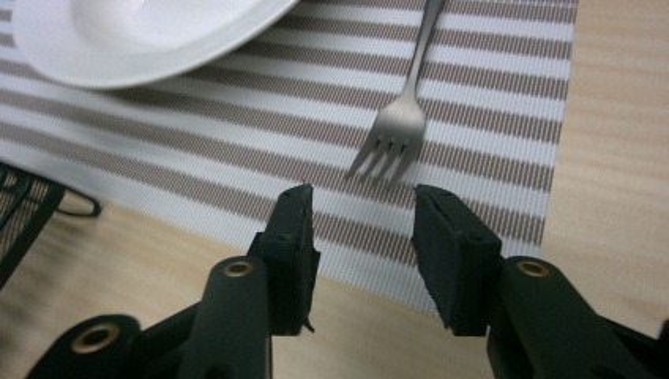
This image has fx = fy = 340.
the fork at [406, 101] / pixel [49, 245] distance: 7.7 inches
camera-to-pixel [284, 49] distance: 7.7 inches
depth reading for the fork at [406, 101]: 6.4 inches
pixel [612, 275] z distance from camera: 4.7 inches
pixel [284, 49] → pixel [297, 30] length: 0.6 inches
